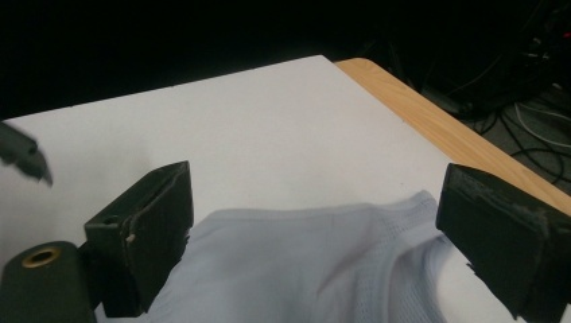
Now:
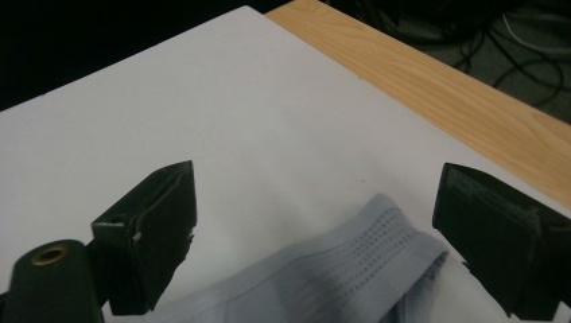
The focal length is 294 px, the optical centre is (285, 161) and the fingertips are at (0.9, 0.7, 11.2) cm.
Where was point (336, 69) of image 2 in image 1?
[386, 112]
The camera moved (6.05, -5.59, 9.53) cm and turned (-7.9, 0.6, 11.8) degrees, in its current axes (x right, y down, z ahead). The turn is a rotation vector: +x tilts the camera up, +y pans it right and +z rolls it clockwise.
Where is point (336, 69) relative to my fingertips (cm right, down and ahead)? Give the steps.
Match in image 1: (386, 112)
Lens distortion: small
Corrected for the turn = (386, 112) rotated by (7.9, -0.6, -11.8) degrees = (370, 49)
Parallax in x = 370 - 336 = 34 px
Pixels from centre = 370 - 285 = 85 px
Depth = (focal length · move right - pixels from centre · move ahead) / parallax = (294 · 6.05 - 85 · 9.53) / 34 = (1778.7 - 810.05) / 34 = 968.65 / 34 = 28.5 cm
Right of the camera = (x - centre x) · depth / focal length = (336 - 285) · 28.5 / 294 = 4.9 cm
Down from the camera = (y - centre y) · depth / focal length = (69 - 161) · 28.5 / 294 = -8.9 cm
From the fingertips = (right, down, depth) - fingertips = (4.9, -8.9, 28.5) - (0.9, 0.7, 11.2) = (4.0, -9.6, 17.3) cm
Between the fingers? no
